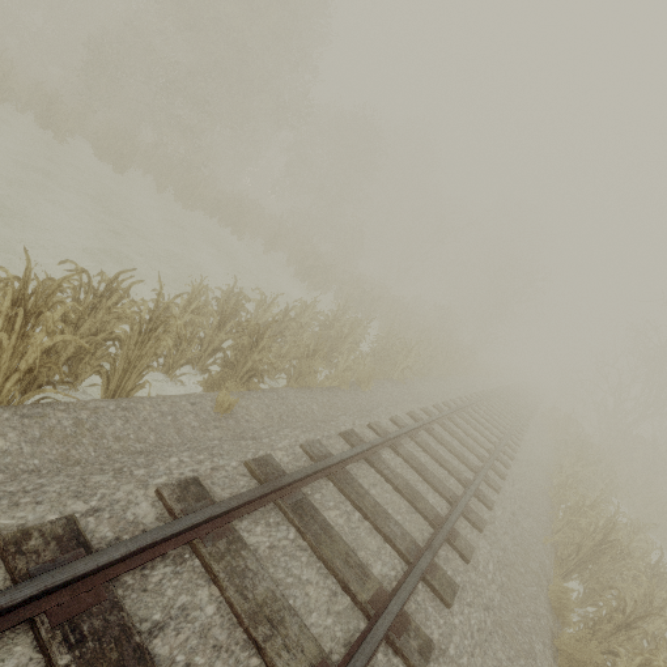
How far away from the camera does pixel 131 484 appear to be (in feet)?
11.9

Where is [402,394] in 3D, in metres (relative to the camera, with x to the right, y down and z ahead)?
(1.93, 1.70, 12.20)

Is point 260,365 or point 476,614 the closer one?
point 476,614

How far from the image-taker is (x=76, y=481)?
3352mm

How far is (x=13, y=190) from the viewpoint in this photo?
33.8ft

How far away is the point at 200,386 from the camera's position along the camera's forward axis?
6986 mm

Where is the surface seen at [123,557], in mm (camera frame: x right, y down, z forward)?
(-1407, 1488, 2826)

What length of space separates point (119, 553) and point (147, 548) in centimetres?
24

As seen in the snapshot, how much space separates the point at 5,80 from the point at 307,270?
14.5m

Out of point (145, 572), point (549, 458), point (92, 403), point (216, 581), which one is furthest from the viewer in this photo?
point (549, 458)

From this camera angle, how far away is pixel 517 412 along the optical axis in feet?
70.5

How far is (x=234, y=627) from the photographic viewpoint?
10.4ft

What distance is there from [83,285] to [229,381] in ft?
8.29

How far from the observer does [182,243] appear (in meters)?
15.3

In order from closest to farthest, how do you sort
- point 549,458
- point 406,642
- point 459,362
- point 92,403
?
1. point 406,642
2. point 92,403
3. point 549,458
4. point 459,362

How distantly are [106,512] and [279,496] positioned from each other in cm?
181

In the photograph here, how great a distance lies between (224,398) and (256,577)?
2.51 m

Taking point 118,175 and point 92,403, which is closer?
point 92,403

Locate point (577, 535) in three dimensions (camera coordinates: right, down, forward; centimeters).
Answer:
(553, 456, 1012)

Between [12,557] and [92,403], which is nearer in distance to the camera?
[12,557]

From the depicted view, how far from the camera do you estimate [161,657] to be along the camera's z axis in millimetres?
2692

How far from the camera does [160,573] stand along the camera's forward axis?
3129mm
